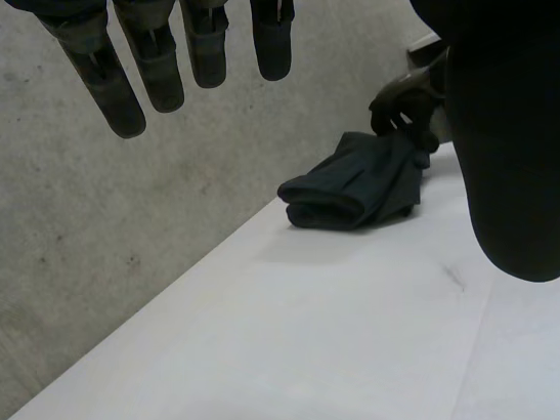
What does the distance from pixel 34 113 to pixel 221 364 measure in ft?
1.552

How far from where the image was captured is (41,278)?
575 millimetres

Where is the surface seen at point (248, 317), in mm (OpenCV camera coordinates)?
(-37, 125, 468)

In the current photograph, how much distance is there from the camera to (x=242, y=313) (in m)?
0.482

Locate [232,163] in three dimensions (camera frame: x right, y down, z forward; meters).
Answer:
(-0.101, -0.100, 0.872)

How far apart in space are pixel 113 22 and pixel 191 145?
25.3 centimetres

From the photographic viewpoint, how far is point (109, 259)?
64.9 cm

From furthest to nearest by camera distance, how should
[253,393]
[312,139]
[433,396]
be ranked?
1. [312,139]
2. [253,393]
3. [433,396]

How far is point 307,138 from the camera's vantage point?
1.075 metres

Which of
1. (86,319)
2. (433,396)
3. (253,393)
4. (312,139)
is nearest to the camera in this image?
(433,396)

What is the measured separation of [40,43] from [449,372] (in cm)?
70.1

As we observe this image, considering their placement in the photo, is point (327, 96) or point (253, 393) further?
point (327, 96)

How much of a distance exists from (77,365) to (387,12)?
1.552 m

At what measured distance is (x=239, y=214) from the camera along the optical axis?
2.833 ft

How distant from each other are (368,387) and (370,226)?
0.284 meters

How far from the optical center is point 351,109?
125.8 cm

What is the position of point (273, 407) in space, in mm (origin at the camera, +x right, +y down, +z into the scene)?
(-5, 157, 315)

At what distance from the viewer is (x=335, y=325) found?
37.8 centimetres

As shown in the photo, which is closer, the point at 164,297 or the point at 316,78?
the point at 164,297

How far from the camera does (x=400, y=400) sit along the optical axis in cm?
26.7

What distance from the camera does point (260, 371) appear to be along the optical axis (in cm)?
36.3

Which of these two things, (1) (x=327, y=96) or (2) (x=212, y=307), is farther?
(1) (x=327, y=96)

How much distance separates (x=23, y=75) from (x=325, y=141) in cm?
73.5
